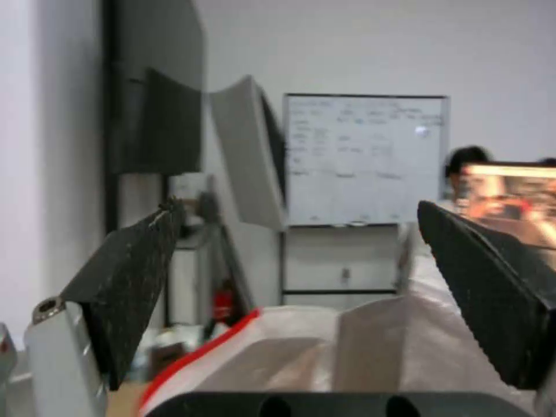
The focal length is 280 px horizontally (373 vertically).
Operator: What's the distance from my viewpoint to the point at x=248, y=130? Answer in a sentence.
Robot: It's about 1.62 m away.
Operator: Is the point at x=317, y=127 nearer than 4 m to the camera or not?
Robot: Yes
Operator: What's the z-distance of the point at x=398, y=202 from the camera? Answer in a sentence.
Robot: The point at x=398, y=202 sits about 2.92 m away.
